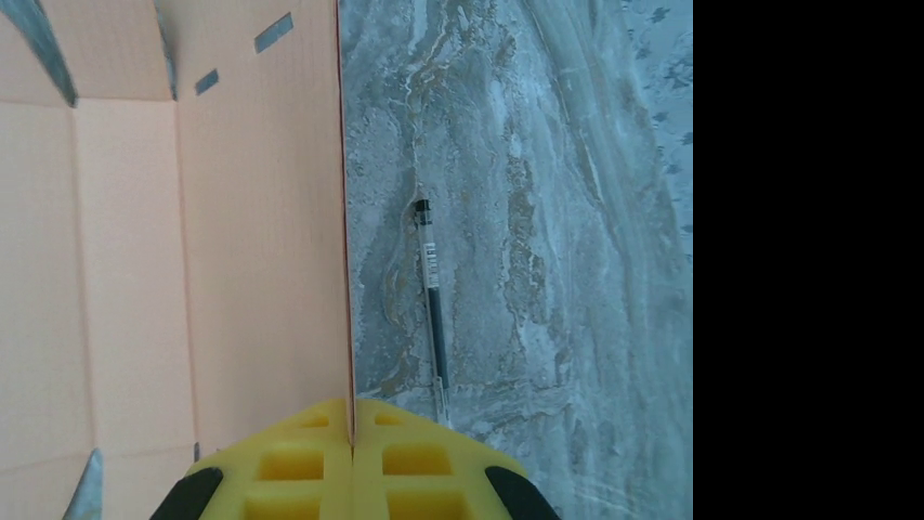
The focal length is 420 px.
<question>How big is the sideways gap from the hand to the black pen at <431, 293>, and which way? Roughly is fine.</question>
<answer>Looks like 49 millimetres right.</answer>
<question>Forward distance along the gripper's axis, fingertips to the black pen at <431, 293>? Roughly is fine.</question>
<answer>The black pen at <431, 293>: 151 millimetres.</answer>
